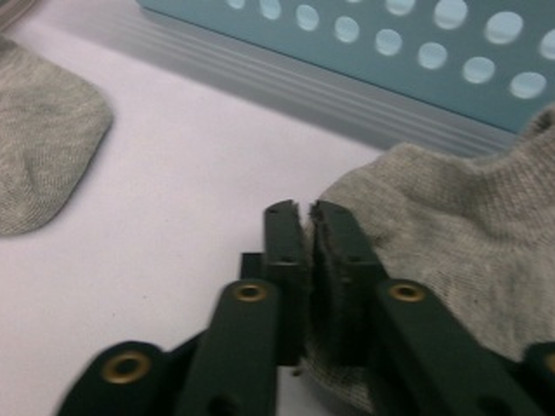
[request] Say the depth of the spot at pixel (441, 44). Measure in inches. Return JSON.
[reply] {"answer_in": 4.7}
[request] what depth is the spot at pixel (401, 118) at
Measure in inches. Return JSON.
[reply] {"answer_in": 5.5}
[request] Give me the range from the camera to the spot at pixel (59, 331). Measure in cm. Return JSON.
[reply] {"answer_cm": 10.6}
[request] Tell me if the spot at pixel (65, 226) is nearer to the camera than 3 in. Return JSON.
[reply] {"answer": false}
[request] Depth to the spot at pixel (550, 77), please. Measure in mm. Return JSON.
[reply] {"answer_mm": 111}
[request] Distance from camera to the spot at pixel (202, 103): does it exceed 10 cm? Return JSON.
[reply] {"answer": true}
